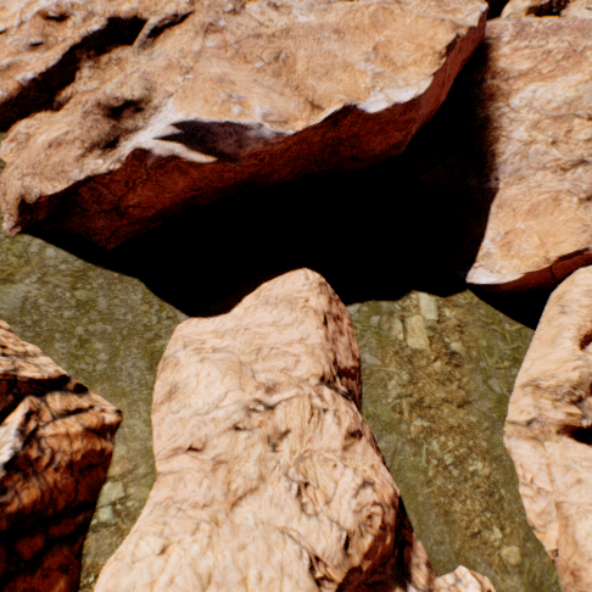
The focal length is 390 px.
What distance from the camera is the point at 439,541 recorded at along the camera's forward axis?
16.4 meters

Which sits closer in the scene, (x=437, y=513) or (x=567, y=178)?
(x=437, y=513)

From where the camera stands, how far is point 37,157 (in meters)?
19.0

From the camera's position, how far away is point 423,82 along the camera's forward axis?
23707 mm

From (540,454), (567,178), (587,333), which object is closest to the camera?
(540,454)

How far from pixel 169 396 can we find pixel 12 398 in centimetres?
556

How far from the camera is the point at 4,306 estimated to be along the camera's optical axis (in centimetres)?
1671

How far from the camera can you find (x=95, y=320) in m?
17.7

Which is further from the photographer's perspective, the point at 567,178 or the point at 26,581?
the point at 567,178

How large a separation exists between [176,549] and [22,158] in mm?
19781

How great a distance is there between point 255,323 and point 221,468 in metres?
7.01

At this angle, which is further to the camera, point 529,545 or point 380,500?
point 529,545

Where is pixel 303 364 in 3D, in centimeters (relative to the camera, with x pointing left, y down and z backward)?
(-31, 304, -1670)

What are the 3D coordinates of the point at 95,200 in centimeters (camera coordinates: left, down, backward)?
(983, -459, -1900)

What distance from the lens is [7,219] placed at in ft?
62.0

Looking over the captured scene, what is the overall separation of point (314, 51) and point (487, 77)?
2147 cm

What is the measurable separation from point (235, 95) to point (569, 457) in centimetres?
2479

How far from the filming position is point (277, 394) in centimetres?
1538

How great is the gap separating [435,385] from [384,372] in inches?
123

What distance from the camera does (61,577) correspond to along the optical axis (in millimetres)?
10621

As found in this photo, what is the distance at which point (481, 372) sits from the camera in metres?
23.3

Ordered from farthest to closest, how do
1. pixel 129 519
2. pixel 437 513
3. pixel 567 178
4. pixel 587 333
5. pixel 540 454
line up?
pixel 567 178, pixel 587 333, pixel 540 454, pixel 437 513, pixel 129 519

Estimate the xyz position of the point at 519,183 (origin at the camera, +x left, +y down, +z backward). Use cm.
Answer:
(-1638, -814, -3000)
